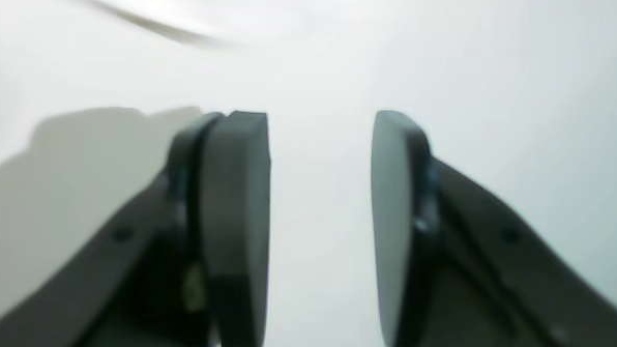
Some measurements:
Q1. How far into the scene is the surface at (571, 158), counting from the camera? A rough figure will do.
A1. Roughly 30 cm.

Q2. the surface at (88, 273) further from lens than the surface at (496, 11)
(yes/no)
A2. No.

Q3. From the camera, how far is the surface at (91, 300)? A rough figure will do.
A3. Roughly 7 cm.

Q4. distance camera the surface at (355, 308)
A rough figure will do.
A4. Roughly 26 cm.

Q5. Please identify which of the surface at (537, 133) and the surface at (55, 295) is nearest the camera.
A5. The surface at (55, 295).

